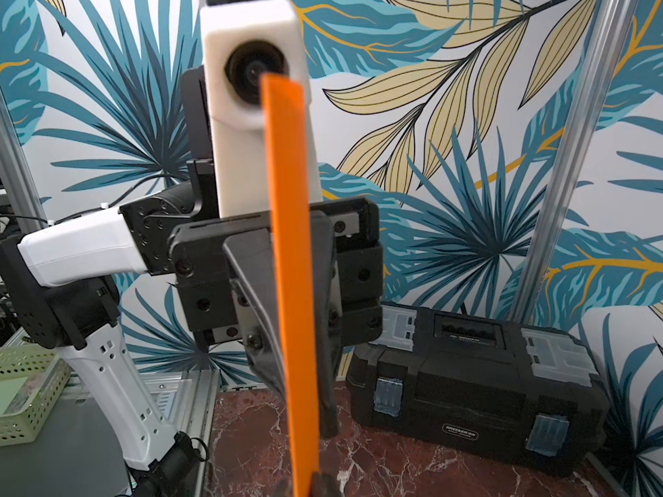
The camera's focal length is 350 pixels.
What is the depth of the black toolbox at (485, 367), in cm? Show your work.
True span ≈ 23.9 cm
Endpoints: (464, 450), (497, 321)
Span in the image = √((497 − 464)² + (450 − 321)²) = 133 px
Depth = focal length × true span ÷ span in the image = 350 × 23.9 ÷ 133 = 62.9 cm
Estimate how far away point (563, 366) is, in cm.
59.1
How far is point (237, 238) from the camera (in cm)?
14.9
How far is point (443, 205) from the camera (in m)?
0.717
